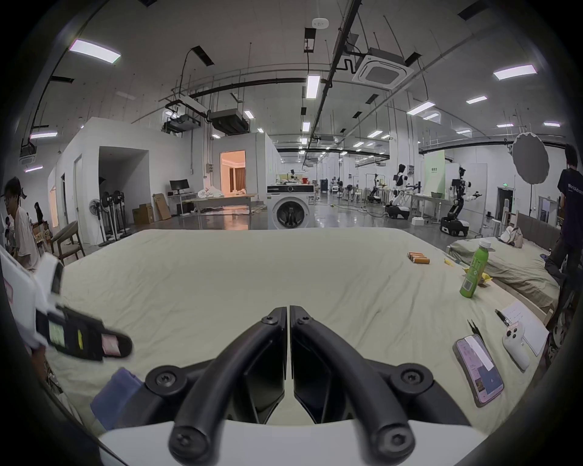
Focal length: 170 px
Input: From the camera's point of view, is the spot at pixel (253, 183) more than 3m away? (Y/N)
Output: Y
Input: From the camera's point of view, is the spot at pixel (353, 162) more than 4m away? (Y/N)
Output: Y
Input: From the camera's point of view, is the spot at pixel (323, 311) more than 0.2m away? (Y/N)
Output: Y
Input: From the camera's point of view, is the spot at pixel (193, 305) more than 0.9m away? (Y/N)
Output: N
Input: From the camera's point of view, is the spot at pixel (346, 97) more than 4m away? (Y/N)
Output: Y
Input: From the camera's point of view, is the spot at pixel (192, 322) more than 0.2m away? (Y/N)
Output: Y
